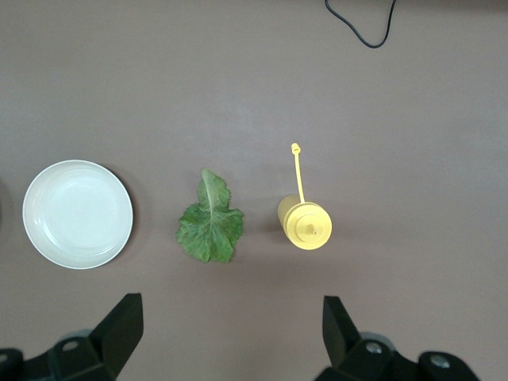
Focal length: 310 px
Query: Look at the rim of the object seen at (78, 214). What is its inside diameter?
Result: approx. 18 cm
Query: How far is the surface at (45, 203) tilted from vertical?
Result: approx. 71 degrees
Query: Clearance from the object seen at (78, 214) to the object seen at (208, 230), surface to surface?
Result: approx. 8 cm
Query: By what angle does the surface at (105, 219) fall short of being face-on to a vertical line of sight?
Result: approx. 1 degree
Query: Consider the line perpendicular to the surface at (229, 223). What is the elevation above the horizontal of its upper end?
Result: approx. 69 degrees
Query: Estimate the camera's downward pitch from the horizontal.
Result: approx. 86 degrees
